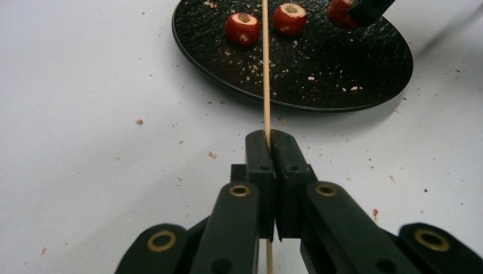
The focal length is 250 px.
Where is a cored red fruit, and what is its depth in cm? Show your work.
Pixel: (288, 19)
Opposite edges: (273, 14), (304, 24)
Size in pixels = √((304 − 273)² + (24 − 14)²) = 33 px
True size ≈ 3.0 cm
Distance from the camera = focal length × true size ÷ size in pixels = 250 × 3.0 ÷ 33 = 22.7 cm
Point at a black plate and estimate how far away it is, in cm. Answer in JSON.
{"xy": [341, 71], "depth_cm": 20.5}
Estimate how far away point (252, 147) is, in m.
0.093
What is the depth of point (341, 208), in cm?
6.2
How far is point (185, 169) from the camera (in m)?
0.146
